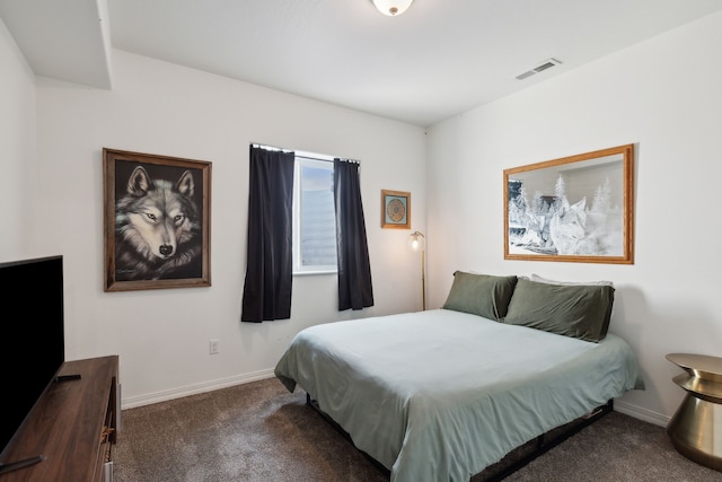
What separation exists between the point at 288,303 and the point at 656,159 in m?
3.11

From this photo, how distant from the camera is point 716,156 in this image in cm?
220

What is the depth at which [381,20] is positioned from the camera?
2258mm

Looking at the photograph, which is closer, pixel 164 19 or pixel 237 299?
pixel 164 19

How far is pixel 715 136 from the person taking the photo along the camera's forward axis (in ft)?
7.23

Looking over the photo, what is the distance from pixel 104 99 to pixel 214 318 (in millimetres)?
1851

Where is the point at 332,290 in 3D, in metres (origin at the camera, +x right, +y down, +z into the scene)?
(-0.30, 0.51, 3.62)

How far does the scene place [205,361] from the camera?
2922mm

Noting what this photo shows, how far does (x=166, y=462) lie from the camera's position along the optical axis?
1976 mm

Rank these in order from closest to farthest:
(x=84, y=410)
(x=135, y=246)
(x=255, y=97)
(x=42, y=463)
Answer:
(x=42, y=463) < (x=84, y=410) < (x=135, y=246) < (x=255, y=97)

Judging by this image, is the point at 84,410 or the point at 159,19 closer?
the point at 84,410

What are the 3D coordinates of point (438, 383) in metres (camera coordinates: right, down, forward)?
(0.37, 0.67, 1.65)

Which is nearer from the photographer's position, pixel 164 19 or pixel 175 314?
pixel 164 19

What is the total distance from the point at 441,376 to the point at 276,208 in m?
2.17

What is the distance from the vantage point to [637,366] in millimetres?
2484

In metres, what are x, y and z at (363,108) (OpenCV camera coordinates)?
(0.03, -1.42, 3.74)

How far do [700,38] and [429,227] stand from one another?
2.71 m

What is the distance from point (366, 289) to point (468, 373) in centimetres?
204

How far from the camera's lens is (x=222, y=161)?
9.84 ft

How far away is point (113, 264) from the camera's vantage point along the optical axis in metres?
2.55

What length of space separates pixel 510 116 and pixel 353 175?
164 cm

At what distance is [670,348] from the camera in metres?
2.36

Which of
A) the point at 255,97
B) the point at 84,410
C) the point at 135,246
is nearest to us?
the point at 84,410
